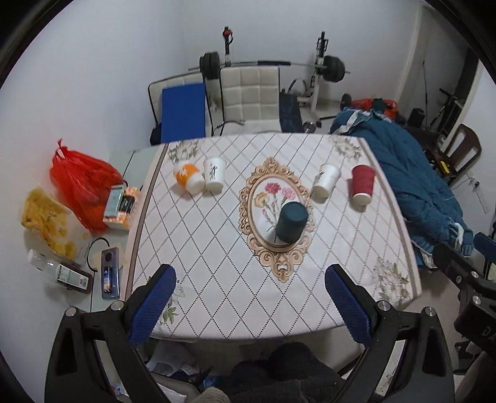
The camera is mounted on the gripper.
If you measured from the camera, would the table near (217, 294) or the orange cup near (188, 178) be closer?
the table
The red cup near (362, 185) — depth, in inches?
19.5 inches
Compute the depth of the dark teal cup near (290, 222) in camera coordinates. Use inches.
15.8 inches
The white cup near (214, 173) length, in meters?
0.113 meters
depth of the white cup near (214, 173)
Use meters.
0.530 meters
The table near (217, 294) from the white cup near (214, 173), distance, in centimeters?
32.7 centimeters
